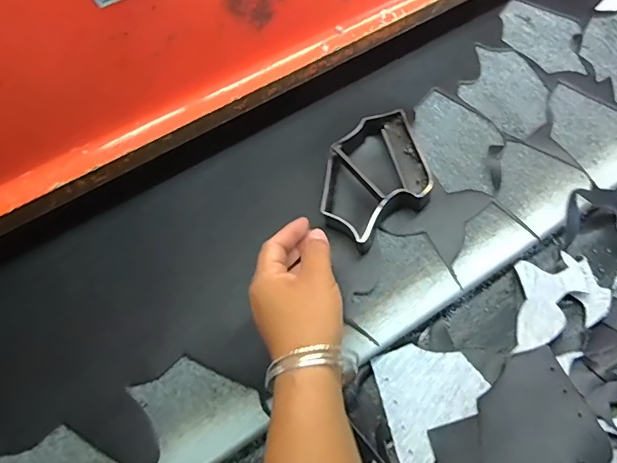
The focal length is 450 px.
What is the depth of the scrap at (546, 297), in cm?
44.5
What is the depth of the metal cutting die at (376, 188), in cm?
47.1
